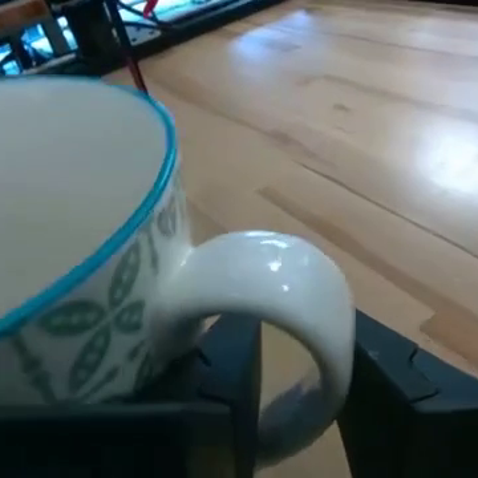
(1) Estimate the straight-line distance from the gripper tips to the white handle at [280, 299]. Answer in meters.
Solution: That's about 0.037 m.
